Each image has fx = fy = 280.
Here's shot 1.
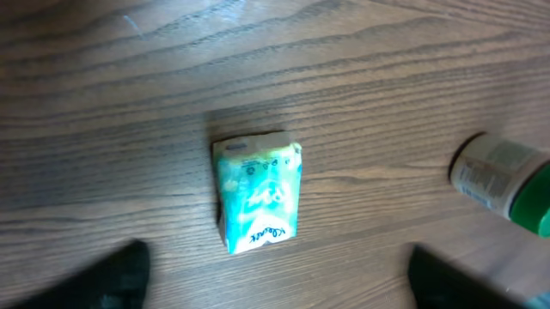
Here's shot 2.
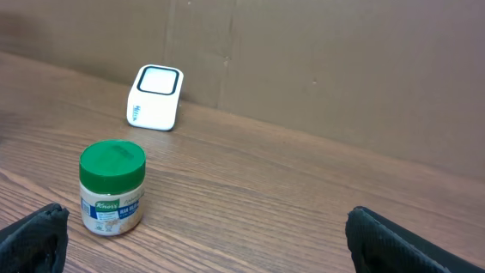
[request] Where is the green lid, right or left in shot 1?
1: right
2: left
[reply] 1
